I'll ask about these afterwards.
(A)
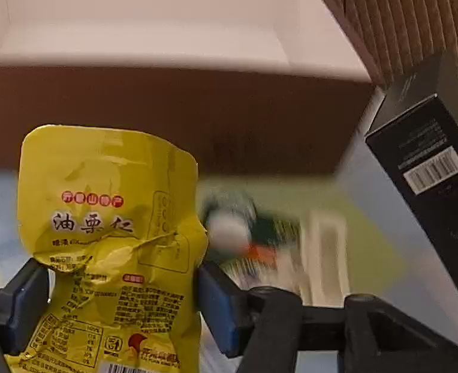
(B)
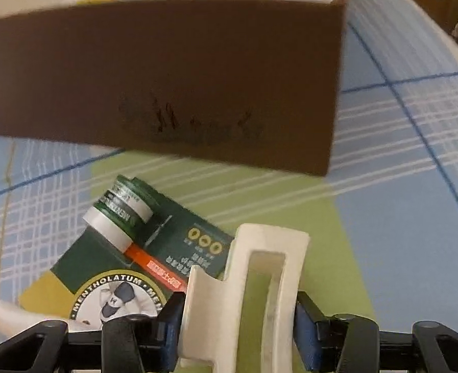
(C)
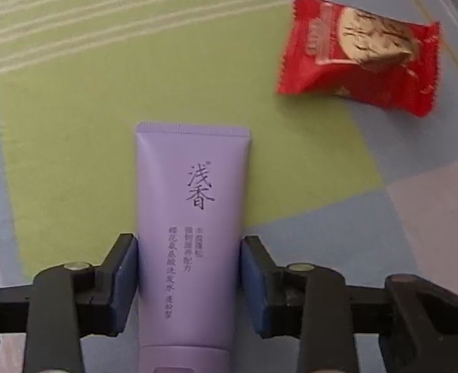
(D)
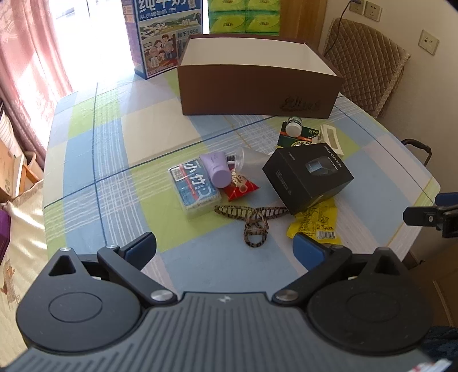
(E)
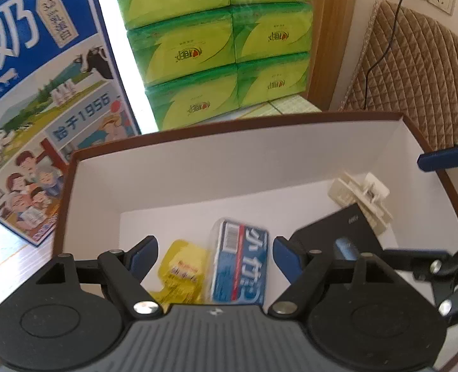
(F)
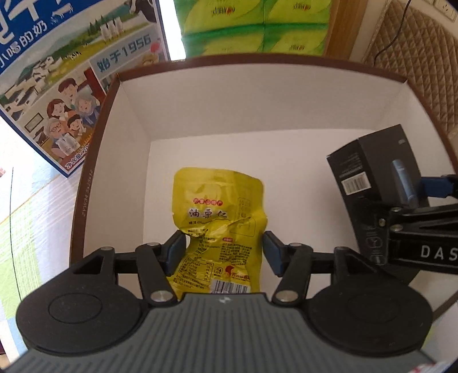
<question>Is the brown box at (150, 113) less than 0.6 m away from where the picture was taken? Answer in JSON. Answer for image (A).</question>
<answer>{"answer": true}</answer>
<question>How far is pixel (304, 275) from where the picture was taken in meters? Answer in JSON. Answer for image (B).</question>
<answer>{"answer_m": 0.194}</answer>
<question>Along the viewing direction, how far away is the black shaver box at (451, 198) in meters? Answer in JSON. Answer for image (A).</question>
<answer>{"answer_m": 0.191}</answer>
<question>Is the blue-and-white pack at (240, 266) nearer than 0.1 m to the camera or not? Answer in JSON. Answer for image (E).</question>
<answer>{"answer": false}</answer>
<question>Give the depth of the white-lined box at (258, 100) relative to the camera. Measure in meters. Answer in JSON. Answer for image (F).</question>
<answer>{"answer_m": 0.223}</answer>
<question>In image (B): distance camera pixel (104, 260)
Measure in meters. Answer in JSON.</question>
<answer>{"answer_m": 0.217}</answer>
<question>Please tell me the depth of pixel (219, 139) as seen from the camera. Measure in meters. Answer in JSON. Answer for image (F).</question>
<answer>{"answer_m": 0.270}</answer>
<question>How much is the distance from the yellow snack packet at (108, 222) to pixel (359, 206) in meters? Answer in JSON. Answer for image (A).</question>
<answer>{"answer_m": 0.310}</answer>
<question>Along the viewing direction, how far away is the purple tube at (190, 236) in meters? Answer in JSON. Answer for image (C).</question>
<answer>{"answer_m": 0.150}</answer>
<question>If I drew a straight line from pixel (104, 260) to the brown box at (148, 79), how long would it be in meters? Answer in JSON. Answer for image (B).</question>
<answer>{"answer_m": 0.107}</answer>
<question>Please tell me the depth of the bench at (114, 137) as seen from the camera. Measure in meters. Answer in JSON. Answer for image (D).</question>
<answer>{"answer_m": 0.409}</answer>
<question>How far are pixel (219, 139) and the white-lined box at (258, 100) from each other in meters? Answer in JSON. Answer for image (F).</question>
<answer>{"answer_m": 0.074}</answer>
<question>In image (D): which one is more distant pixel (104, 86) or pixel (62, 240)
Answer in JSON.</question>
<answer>{"answer": "pixel (104, 86)"}</answer>
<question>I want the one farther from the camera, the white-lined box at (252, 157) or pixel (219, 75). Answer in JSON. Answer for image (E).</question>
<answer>{"answer": "pixel (219, 75)"}</answer>
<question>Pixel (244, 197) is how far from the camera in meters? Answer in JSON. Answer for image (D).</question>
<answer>{"answer_m": 0.327}</answer>
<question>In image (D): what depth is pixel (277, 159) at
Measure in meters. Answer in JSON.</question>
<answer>{"answer_m": 0.269}</answer>
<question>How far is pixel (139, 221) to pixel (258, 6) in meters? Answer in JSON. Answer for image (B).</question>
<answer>{"answer_m": 0.128}</answer>
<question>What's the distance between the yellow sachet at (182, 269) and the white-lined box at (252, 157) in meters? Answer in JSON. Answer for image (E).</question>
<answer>{"answer_m": 0.127}</answer>
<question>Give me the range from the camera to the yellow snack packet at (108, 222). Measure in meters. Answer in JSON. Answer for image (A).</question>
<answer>{"answer_m": 0.136}</answer>
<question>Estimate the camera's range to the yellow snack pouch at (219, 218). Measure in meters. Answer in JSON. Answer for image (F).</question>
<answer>{"answer_m": 0.141}</answer>
